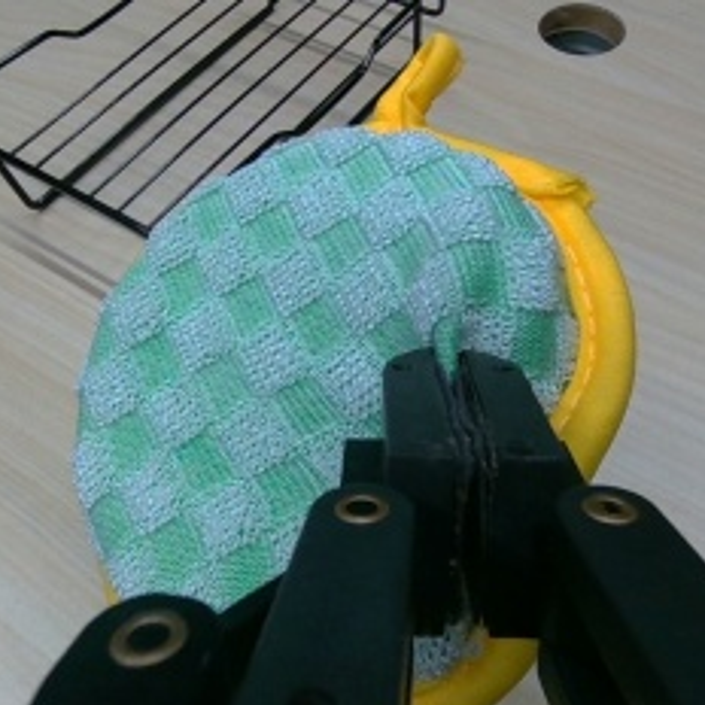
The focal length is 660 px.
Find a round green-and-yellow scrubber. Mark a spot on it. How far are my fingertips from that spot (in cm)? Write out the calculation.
Where the fingertips would meet: pixel (440, 402), depth ≈ 11.2 cm
Round green-and-yellow scrubber: pixel (390, 241), depth ≈ 12.3 cm
Ahead = object depth − fingertip depth = 12.3 − 11.2 = 1.1 cm
Right of the fingertips ≈ -0.8 cm
Down from the fingertips ≈ -2.9 cm
Total distance = √(ahead² + right² + down²) = √(1.1² + (-0.8)² + (-2.9)²) = 3.2 cm
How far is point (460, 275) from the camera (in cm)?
11.5
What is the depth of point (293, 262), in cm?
13.2
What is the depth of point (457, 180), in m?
0.124
